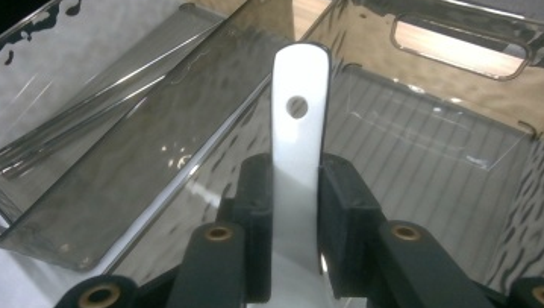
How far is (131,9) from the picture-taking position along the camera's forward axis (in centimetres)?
31.8

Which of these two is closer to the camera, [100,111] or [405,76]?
[405,76]

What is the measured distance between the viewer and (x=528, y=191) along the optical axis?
19.8cm

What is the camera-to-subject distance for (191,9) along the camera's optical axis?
1.172 ft

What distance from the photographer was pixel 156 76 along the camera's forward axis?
0.31m

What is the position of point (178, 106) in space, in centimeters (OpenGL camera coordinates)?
(-6.1, 3.0, -21.3)

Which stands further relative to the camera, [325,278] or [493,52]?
[493,52]

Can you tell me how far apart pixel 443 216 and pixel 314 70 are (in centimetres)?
17.4

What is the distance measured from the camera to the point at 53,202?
0.555 ft

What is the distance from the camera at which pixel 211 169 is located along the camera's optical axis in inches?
6.92

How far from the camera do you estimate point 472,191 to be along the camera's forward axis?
0.22m

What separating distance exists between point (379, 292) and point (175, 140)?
0.19m

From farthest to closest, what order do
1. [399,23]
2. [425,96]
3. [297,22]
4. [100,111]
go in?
[297,22], [100,111], [425,96], [399,23]

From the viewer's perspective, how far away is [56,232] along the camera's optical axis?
0.590 ft

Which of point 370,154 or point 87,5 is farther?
point 87,5

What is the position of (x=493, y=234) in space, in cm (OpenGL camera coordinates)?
(13.5, -4.9, -20.3)

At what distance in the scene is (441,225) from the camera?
0.21 metres

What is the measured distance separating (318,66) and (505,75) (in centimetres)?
20.0

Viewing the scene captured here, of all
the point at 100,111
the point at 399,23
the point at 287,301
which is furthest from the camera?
the point at 100,111

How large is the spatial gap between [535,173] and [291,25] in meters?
0.20

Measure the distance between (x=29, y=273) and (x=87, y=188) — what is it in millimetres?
98

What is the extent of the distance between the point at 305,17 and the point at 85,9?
7.86 inches

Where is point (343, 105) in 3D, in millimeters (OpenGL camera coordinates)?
(57, 39, -265)
